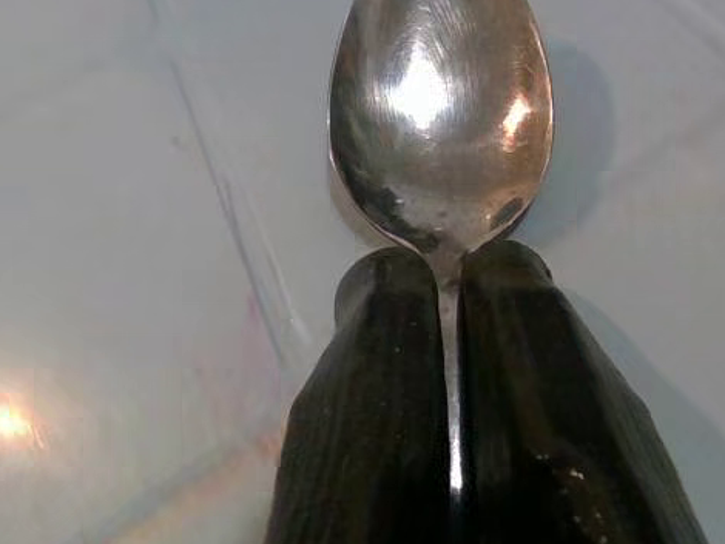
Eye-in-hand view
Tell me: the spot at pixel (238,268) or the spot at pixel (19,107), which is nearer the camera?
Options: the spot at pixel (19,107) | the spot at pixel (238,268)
the spot at pixel (238,268)
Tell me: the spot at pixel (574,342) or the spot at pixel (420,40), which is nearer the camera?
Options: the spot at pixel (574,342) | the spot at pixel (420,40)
the spot at pixel (574,342)
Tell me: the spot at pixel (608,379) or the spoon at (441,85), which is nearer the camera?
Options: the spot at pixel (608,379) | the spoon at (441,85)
the spot at pixel (608,379)
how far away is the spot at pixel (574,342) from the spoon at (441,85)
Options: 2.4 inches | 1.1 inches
2.4 inches
